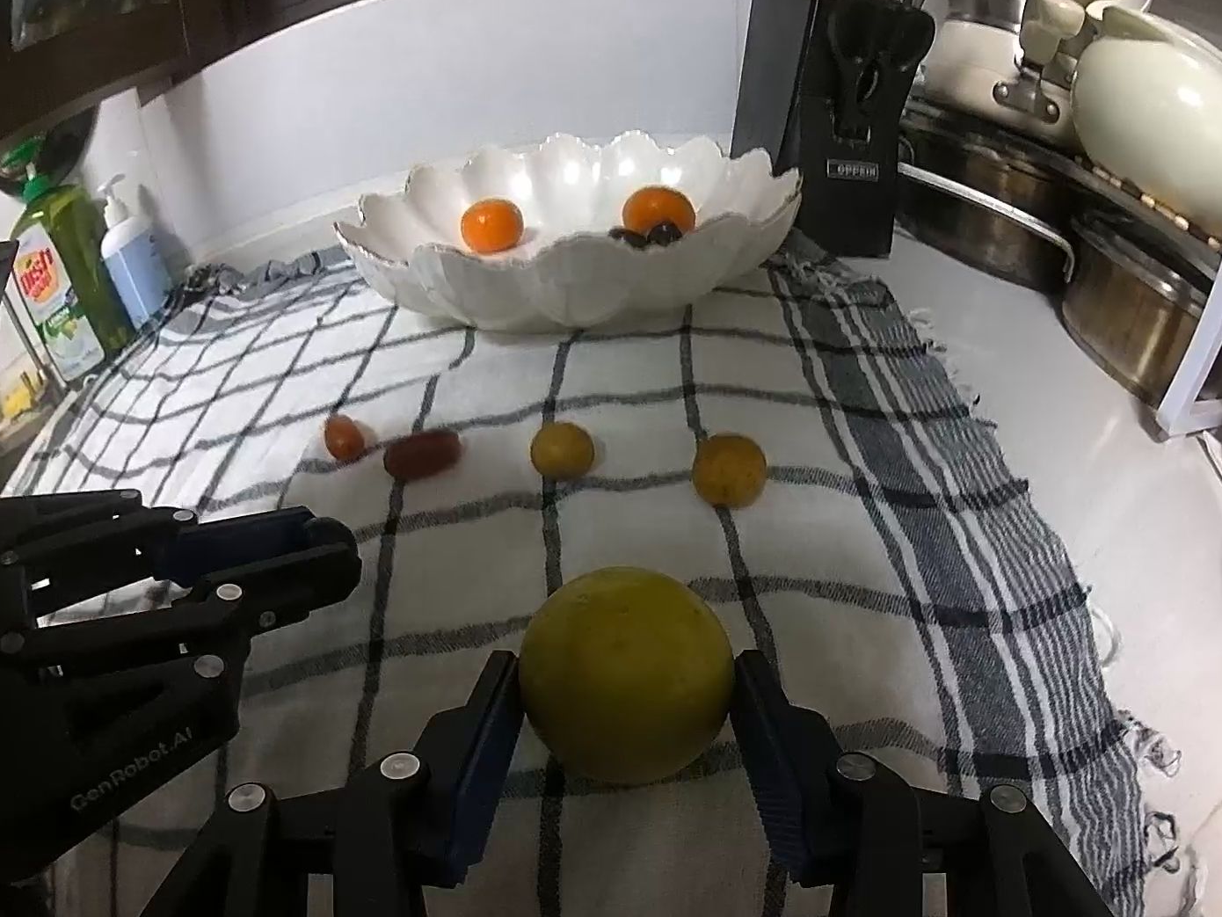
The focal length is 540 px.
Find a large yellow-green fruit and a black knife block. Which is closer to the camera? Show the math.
Large yellow-green fruit: pixel (626, 658), depth ≈ 9.5 cm
Black knife block: pixel (787, 103), depth ≈ 27.3 cm
Depths: 9.5 < 27.3
Answer: large yellow-green fruit
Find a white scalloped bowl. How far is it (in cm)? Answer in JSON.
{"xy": [567, 274], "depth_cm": 20.7}
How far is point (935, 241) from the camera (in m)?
0.366
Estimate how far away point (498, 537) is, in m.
0.185
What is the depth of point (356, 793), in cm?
6.4
